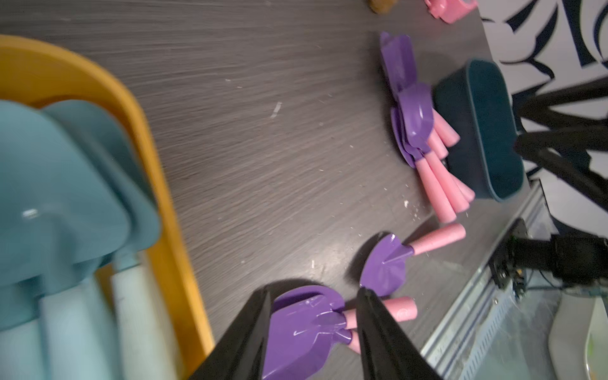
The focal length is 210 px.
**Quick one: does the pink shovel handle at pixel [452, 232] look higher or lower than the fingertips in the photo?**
higher

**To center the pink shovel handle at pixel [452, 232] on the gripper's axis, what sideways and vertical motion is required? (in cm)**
22.5cm right, then 12.8cm down

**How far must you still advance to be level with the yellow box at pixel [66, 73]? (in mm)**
roughly 70mm

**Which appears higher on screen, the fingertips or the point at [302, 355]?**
the fingertips

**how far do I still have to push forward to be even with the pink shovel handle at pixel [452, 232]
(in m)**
roughly 0.202m

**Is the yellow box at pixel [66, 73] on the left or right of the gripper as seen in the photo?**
left

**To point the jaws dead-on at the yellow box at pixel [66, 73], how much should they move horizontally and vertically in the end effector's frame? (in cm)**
13.6cm left, then 8.6cm up

